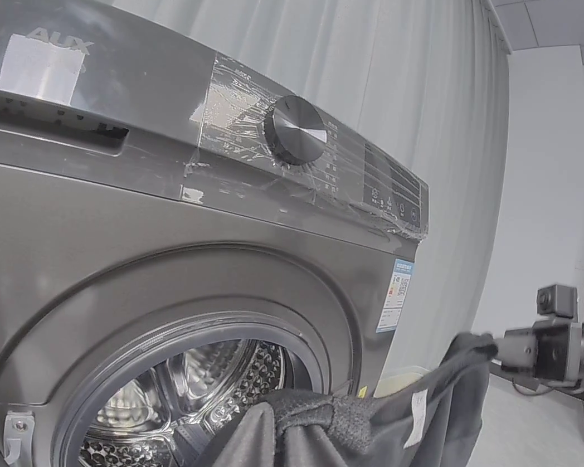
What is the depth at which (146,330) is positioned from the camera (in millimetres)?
203

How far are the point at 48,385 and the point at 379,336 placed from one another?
406 mm

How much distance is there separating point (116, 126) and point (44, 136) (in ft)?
0.149

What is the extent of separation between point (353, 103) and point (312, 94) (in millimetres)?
161

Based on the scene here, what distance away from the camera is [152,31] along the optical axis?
6.60 inches

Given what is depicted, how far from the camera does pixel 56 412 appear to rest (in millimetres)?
155

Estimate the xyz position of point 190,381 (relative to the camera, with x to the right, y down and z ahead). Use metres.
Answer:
(-0.220, 0.323, 0.561)

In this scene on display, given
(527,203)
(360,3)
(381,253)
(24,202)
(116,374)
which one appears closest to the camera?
(24,202)

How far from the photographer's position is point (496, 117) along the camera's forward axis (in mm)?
1936

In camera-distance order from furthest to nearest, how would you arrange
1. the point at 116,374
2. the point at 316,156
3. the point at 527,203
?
1. the point at 527,203
2. the point at 316,156
3. the point at 116,374

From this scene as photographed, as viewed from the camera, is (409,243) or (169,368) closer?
(409,243)

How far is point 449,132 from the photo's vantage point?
1397 mm

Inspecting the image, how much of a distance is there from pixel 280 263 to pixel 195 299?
8.8cm

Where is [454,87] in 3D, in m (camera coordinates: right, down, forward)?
(0.895, -0.807, 1.393)

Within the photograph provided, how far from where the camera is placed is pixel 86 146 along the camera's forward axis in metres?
0.152

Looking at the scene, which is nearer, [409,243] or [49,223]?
[49,223]

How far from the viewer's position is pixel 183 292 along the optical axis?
22.1cm

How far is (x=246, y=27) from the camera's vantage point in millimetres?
669

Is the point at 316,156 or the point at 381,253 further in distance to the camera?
the point at 381,253

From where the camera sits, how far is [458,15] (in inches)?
55.94

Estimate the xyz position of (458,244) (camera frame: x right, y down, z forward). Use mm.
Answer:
(1044, 60, 1673)

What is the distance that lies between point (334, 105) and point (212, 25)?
1.430 ft

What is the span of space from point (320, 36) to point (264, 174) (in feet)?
2.754
